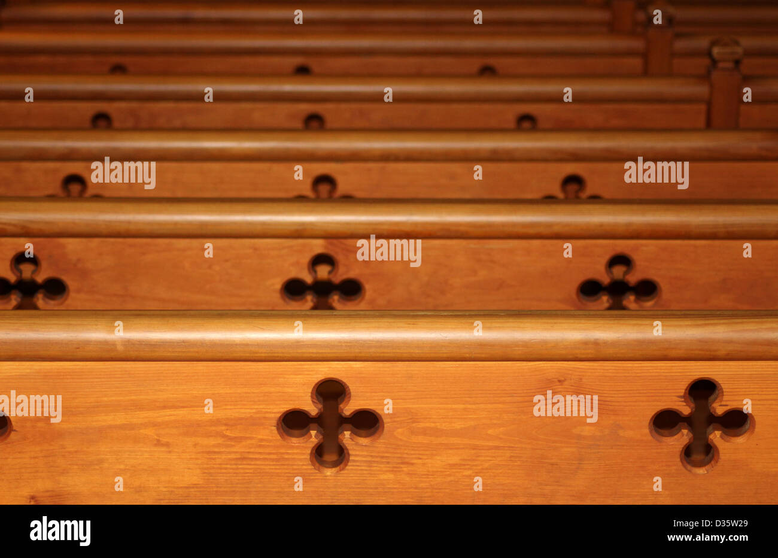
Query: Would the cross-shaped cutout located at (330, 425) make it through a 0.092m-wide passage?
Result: No.
